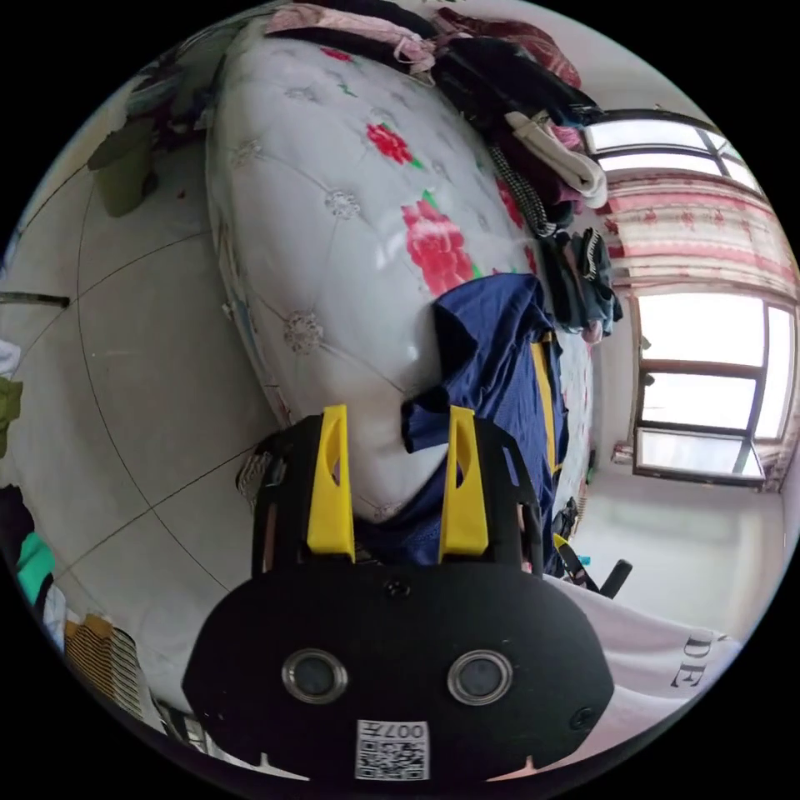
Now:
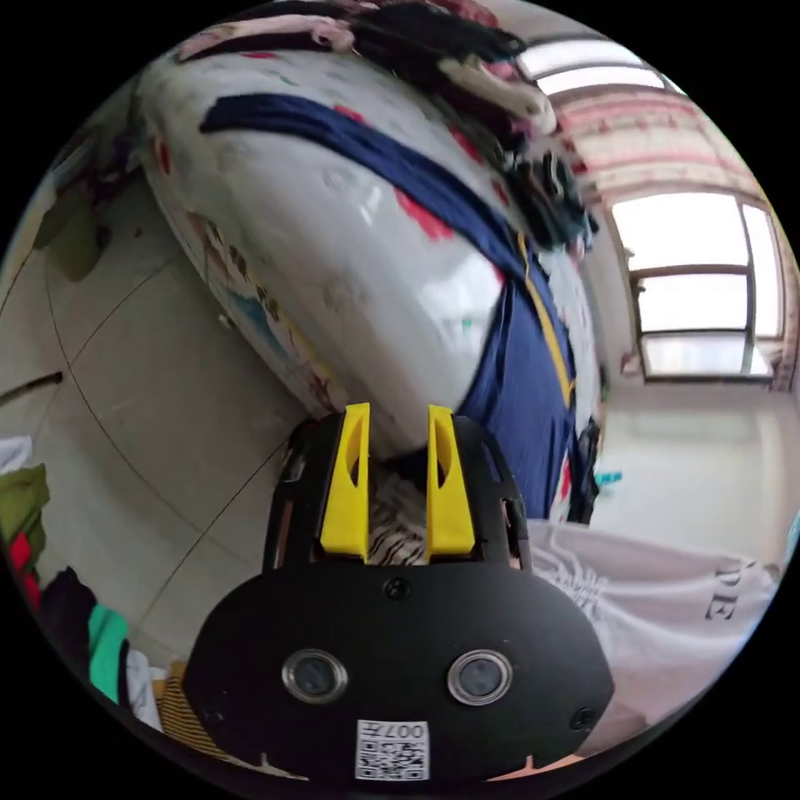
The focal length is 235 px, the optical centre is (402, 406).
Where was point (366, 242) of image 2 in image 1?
[369, 270]
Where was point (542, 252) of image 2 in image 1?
[558, 329]
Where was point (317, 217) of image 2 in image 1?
[324, 230]
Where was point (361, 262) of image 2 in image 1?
[356, 289]
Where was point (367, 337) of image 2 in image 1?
[338, 373]
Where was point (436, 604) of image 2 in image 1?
on the gripper
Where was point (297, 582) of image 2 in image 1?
on the gripper
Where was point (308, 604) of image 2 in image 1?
on the gripper
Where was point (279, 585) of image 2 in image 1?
on the gripper
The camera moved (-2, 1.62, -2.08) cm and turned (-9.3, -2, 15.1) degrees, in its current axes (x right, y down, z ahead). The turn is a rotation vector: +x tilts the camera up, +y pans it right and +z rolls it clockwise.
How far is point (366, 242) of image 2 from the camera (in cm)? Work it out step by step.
In image 1: (369, 270)
Lens distortion: too large to triangulate
Depth ≈ 16.4 cm
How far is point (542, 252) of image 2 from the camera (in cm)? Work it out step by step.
In image 1: (558, 329)
Lens distortion: too large to triangulate
Depth ≈ 51.3 cm
